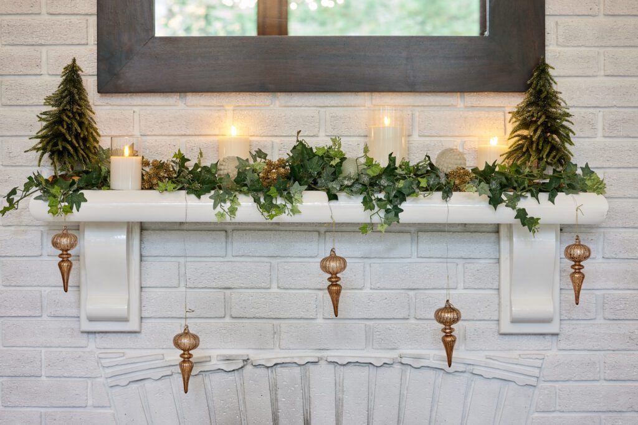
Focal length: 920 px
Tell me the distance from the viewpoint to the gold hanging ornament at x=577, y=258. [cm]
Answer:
204.0 centimetres
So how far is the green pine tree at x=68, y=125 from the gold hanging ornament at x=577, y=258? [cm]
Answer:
119.0 centimetres
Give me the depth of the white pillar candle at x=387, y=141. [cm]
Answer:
208.3 centimetres
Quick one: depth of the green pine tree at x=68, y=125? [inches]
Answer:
83.0 inches
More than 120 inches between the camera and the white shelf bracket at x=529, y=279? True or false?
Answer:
False
